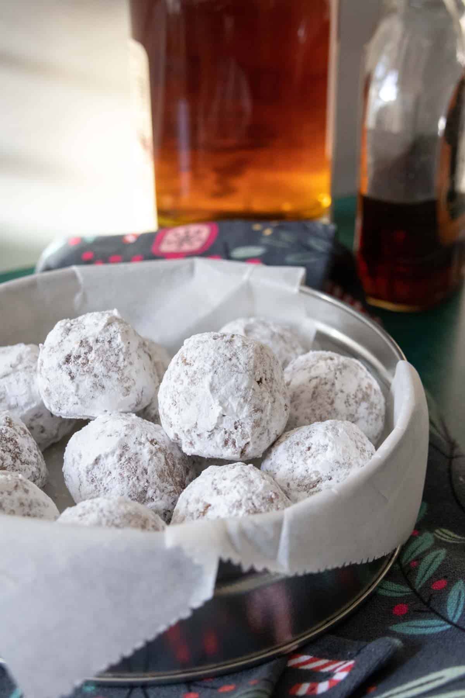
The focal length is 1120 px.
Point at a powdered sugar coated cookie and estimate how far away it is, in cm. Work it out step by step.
Position in the image: (127, 463)
Endpoints: (66, 450), (192, 478)
Apparent span = sqrt((192 - 66)^2 + (478 - 450)^2) = 129 px
Real span ≈ 4.0 cm
Depth = focal length * real span / apparent span = 1120 * 4.0 / 129 = 34.7 cm
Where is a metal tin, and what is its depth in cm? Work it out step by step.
Position in the image: (265, 595)
Endpoints: (209, 676), (385, 332)
Apparent span = sqrt((385 - 209)^2 + (676 - 332)^2) = 386 px
Real span ≈ 10.6 cm
Depth = focal length * real span / apparent span = 1120 * 10.6 / 386 = 30.8 cm
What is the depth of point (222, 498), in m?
0.32
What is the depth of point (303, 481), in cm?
34.2
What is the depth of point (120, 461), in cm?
34.4
